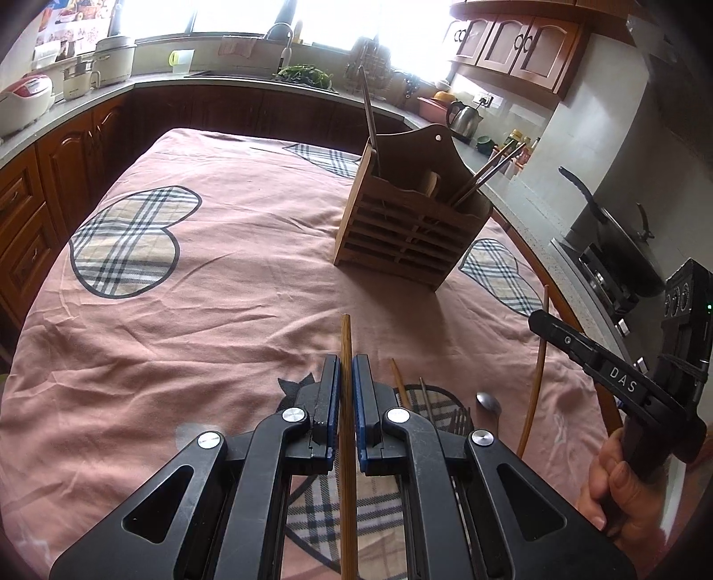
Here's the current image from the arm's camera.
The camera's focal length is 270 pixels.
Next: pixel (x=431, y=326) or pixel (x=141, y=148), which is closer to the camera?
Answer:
pixel (x=431, y=326)
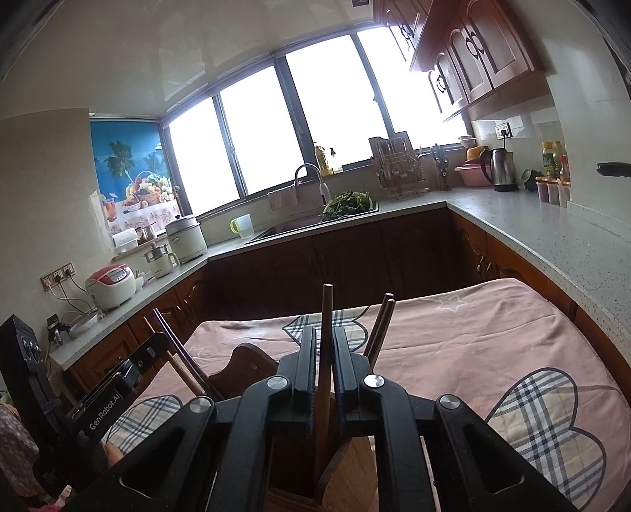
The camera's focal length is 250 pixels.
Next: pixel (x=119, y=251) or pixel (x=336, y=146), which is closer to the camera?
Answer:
pixel (x=119, y=251)
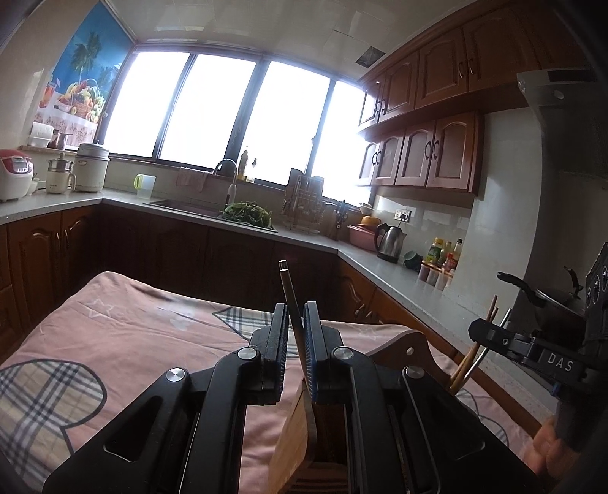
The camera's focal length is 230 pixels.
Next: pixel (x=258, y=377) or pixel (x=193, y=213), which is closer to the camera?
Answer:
pixel (x=258, y=377)
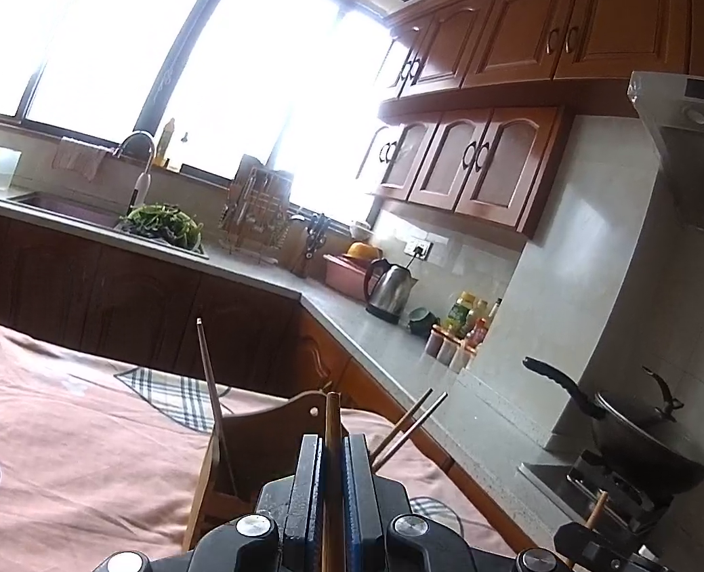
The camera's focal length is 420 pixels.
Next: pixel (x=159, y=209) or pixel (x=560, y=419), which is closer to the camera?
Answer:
pixel (x=560, y=419)
